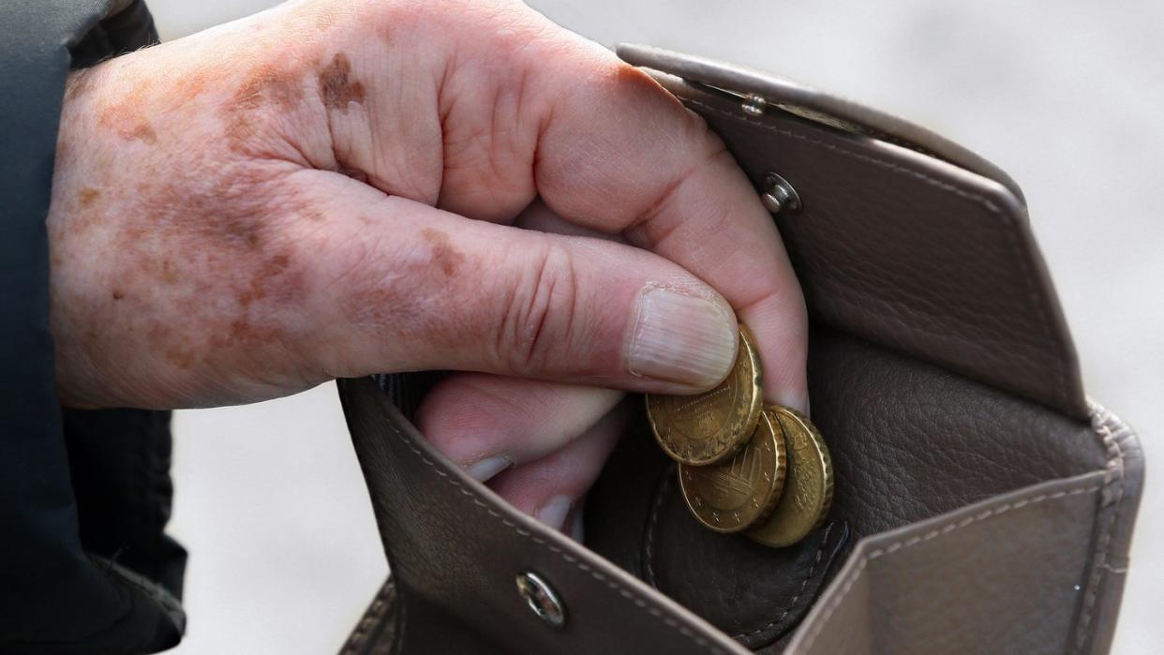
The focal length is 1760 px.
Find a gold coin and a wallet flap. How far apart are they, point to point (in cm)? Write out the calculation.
Gold coin: pixel (798, 483), depth ≈ 28.9 cm
Wallet flap: pixel (895, 231), depth ≈ 27.1 cm
Difference across the image ≈ 4.2 cm
Depth difference = 28.9 − 27.1 = 1.8 cm
Distance = √(difference across the image² + depth difference²) = √(4.2² + 1.8²) = 4.6 cm
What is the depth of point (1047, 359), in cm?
26.4
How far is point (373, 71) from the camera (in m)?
0.286
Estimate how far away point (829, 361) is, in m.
0.301
